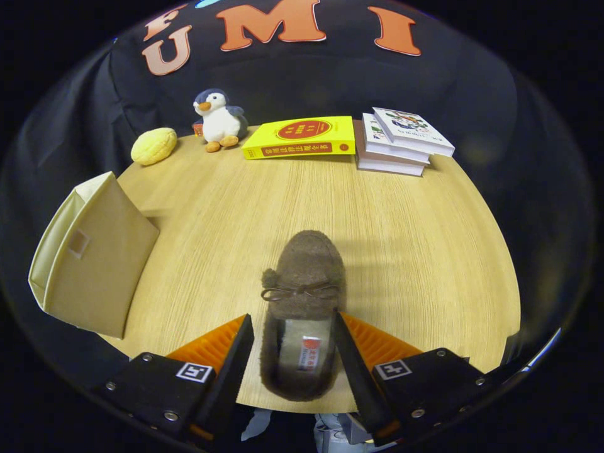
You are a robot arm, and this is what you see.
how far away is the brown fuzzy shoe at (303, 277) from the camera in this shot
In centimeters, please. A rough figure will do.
approximately 19 centimeters

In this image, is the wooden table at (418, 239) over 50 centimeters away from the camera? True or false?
false

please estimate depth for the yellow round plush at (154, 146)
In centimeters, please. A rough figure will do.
approximately 49 centimeters

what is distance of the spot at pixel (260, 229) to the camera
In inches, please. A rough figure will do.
approximately 13 inches

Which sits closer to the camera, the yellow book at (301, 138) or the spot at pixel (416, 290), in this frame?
the spot at pixel (416, 290)

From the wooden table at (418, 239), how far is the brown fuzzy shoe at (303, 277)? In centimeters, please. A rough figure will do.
approximately 22 centimeters

